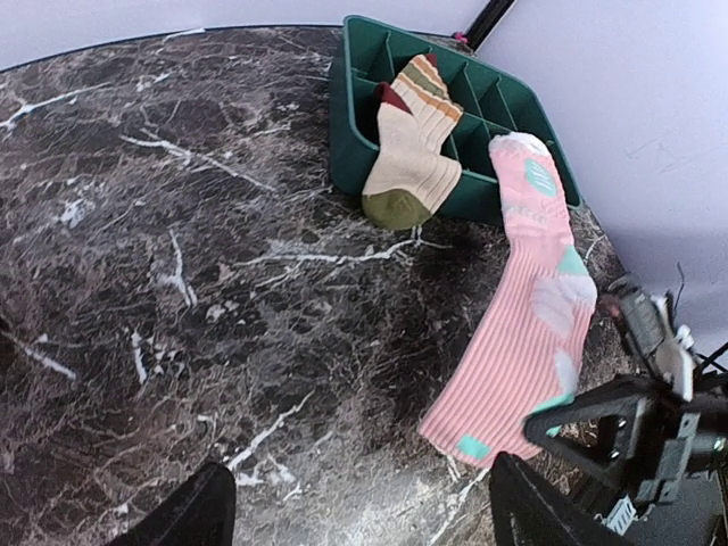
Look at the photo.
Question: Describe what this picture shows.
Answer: A robot gripper is beside a pink sock on a dark marbled surface, near a green divided bin with beige socks partly in it.

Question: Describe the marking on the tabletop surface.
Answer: It has a dark marble look with irregular white veins running across it.

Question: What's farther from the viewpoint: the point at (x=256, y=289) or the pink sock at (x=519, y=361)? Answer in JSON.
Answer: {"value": "point at (x=256, y=289)"}

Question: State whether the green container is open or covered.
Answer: Open

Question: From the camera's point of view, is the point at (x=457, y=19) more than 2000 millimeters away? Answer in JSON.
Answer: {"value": false}

